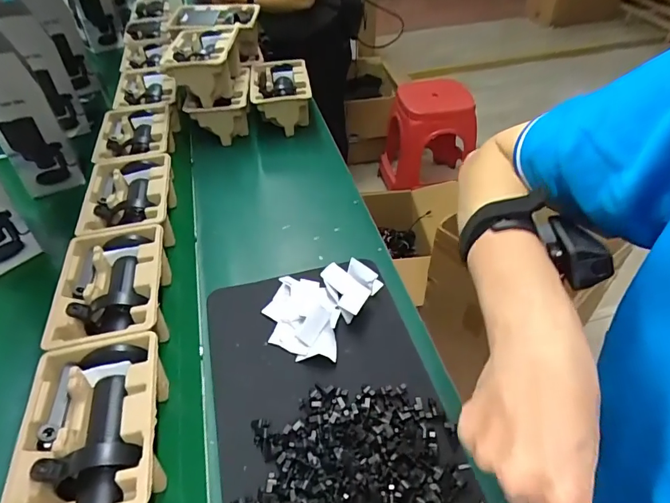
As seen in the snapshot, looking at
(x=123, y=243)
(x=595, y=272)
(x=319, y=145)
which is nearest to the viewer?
(x=595, y=272)

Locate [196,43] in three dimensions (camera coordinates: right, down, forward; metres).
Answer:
(-0.334, -0.500, 1.070)

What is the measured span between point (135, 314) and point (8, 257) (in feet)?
1.283

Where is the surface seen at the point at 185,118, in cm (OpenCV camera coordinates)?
(-36.6, -32.4, 109.0)

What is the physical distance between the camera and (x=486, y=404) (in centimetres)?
24.4

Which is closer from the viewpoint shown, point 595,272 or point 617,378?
point 617,378

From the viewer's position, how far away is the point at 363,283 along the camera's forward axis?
0.738 meters

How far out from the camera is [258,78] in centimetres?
112.9

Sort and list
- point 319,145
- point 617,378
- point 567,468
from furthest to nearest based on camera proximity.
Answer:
point 319,145
point 617,378
point 567,468

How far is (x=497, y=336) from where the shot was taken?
26.1cm

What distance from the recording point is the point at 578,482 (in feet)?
0.711

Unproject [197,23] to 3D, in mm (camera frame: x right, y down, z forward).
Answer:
(-366, -606, 1183)

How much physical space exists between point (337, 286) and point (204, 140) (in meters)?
0.595

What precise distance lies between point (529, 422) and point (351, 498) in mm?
346

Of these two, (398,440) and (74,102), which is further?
(74,102)

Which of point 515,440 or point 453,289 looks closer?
point 515,440

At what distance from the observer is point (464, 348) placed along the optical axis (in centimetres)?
132.9

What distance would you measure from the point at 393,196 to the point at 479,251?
1.489m

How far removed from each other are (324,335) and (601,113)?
18.67 inches

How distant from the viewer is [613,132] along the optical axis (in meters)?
0.286

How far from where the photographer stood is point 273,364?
26.56 inches

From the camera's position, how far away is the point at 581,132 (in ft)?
1.020
